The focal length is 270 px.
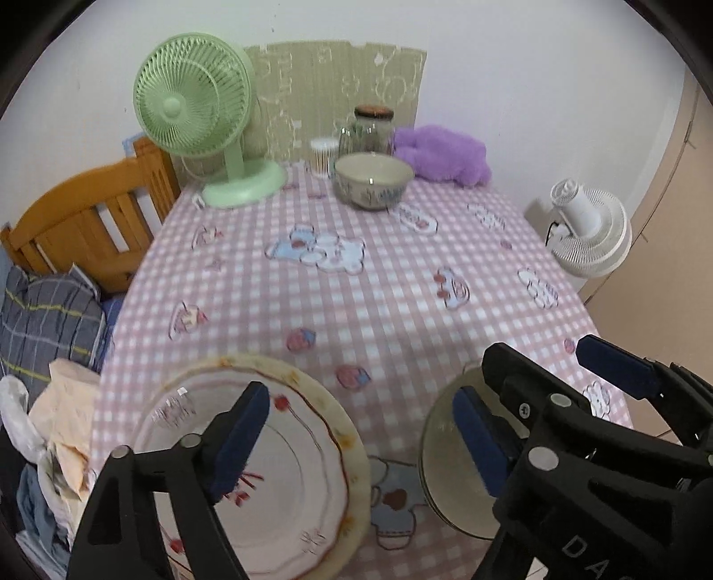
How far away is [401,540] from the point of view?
17.1 cm

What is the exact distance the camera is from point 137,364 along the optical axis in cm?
23.9

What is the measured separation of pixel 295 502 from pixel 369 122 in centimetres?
53.6

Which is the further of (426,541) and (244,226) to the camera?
(244,226)

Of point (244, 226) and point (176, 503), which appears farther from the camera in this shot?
point (244, 226)

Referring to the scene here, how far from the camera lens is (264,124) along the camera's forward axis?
45.3 cm

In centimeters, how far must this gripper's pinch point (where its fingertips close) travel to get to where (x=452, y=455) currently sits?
8.5

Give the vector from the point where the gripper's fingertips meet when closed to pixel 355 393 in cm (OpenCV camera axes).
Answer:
(-0.4, 4.2, 12.1)

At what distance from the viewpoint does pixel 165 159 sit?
42.6 centimetres

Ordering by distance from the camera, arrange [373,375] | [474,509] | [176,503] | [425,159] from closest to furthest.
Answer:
[176,503] < [474,509] < [373,375] < [425,159]

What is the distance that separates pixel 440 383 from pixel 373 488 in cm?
12.2

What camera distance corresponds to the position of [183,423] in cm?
18.2

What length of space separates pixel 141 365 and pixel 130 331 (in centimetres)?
5.9

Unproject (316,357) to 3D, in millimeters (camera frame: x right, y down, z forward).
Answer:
(-43, 46, 271)

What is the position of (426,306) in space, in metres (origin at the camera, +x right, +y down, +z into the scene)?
(0.080, -0.007, 0.319)

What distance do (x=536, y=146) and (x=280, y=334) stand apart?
30.96 inches

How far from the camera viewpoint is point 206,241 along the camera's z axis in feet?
1.197

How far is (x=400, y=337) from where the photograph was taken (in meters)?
0.291

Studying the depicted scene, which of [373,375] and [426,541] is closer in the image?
[426,541]

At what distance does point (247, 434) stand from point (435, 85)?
65.4 cm

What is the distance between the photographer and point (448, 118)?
1.590ft

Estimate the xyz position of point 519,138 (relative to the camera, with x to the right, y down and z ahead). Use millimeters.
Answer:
(418, -452, 521)

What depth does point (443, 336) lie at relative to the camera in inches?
11.67

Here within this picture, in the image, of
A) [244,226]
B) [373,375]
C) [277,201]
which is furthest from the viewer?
[277,201]

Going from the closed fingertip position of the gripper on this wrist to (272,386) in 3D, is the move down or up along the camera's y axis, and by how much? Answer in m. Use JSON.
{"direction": "down", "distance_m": 0.023}

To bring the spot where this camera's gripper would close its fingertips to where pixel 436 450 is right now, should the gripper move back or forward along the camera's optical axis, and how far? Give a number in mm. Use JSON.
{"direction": "forward", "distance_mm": 21}

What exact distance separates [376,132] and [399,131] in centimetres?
10.1
